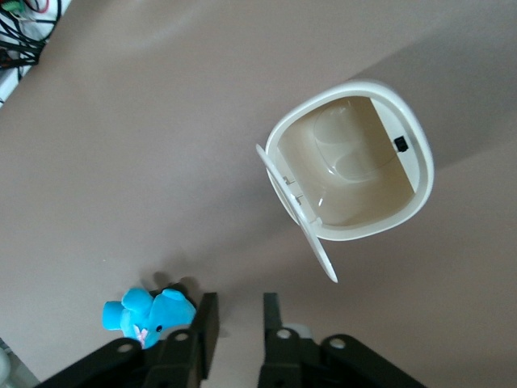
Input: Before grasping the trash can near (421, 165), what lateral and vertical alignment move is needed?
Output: right by 13cm, up by 6cm
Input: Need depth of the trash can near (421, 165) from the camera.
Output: 24cm
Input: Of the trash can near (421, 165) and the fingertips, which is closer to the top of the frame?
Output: the trash can near (421, 165)
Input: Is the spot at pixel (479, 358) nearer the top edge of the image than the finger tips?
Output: no
